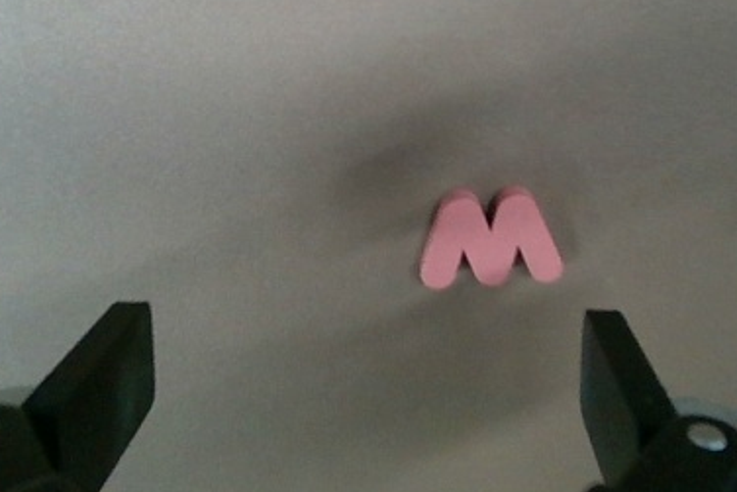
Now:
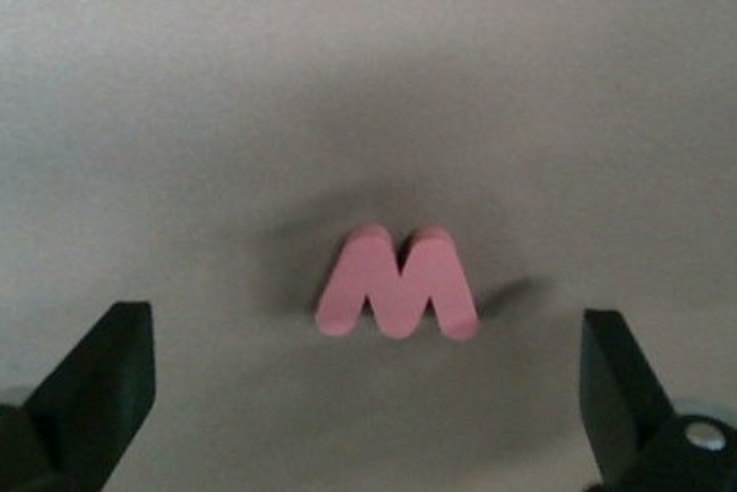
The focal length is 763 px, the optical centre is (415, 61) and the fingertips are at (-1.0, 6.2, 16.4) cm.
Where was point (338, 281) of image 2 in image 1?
[436, 242]
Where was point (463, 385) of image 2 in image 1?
[553, 321]
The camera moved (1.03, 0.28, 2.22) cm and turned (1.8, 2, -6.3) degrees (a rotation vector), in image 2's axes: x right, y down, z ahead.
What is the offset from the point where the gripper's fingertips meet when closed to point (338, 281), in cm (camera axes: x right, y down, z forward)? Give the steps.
In image 1: (436, 242)
Lens distortion: small
Without the rotation = (436, 242) rotated by (-1.8, -2, 6.3) degrees = (388, 267)
Shift in x = 388 - 338 = 50 px
Pixels from centre = 388 - 415 = -27 px
Depth = (focal length * move right - pixels from centre * move ahead) / shift = (763 * 1.03 - (-27) * 2.22) / 50 = (785.89 - (-59.94)) / 50 = 845.83 / 50 = 16.9 cm
Right of the camera = (x - centre x) * depth / focal length = (338 - 415) * 16.9 / 763 = -1.7 cm
Down from the camera = (y - centre y) * depth / focal length = (281 - 61) * 16.9 / 763 = 4.9 cm
From the fingertips = (right, down, depth) - fingertips = (-1.7, 4.9, 16.9) - (-1.0, 6.2, 16.4) = (-0.7, -1.3, 0.5) cm
Is that point where the fingertips would close? maybe
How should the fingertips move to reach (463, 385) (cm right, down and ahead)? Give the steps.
In image 1: (553, 321)
Lens distortion: small
Without the rotation = (553, 321) rotated by (-1.8, -2, 6.3) degrees = (496, 359)
Shift in x = 496 - 463 = 33 px
Pixels from centre = 496 - 415 = 81 px
Depth = (focal length * move right - pixels from centre * move ahead) / shift = (763 * 1.03 - 81 * 2.22) / 33 = (785.89 - 179.82) / 33 = 606.07 / 33 = 18.4 cm
Right of the camera = (x - centre x) * depth / focal length = (463 - 415) * 18.4 / 763 = 1.2 cm
Down from the camera = (y - centre y) * depth / focal length = (385 - 61) * 18.4 / 763 = 7.8 cm
From the fingertips = (right, down, depth) - fingertips = (1.2, 7.8, 18.4) - (-1.0, 6.2, 16.4) = (2.2, 1.6, 2.0) cm
Is that point where the fingertips would close? no
